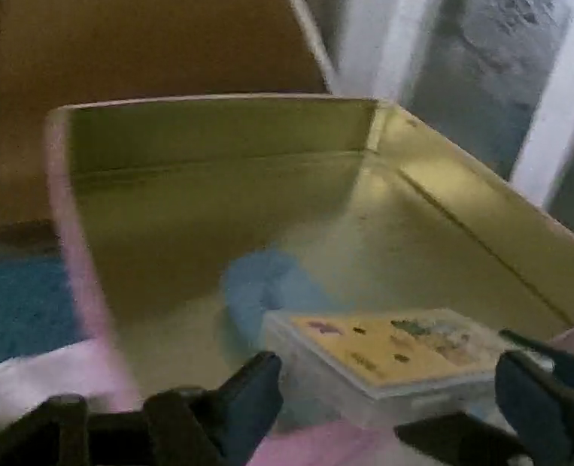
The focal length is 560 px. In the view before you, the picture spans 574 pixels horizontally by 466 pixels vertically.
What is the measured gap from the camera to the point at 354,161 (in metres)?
0.51

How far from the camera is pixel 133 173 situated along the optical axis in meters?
0.42

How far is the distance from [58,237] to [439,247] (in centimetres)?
27.9

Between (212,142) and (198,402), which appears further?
(212,142)

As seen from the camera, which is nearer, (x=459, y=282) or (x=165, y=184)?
(x=459, y=282)

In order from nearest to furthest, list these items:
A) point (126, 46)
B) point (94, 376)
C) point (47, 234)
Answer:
point (94, 376)
point (47, 234)
point (126, 46)

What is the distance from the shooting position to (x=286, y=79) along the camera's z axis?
1.759 ft

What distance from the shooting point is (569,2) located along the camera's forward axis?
1.434ft

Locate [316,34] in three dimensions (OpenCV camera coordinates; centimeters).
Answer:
(2.4, -19.5, 52.9)

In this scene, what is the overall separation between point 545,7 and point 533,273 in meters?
0.27

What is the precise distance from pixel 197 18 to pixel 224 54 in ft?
0.15

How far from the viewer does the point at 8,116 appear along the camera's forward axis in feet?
1.28

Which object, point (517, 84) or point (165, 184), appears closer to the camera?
point (165, 184)

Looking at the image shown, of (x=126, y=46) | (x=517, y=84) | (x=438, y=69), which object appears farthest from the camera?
(x=438, y=69)

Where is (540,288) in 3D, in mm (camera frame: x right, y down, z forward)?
(178, 40, 365)

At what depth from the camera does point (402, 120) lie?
0.47 meters

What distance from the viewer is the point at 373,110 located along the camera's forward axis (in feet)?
1.61

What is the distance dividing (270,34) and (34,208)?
262mm

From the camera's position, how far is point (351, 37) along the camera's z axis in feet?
1.87

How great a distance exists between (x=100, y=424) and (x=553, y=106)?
0.46 m

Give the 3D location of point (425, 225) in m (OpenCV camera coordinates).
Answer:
(0.109, -0.006, 0.434)

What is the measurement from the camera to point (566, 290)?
13.56 inches

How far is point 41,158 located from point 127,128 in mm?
85
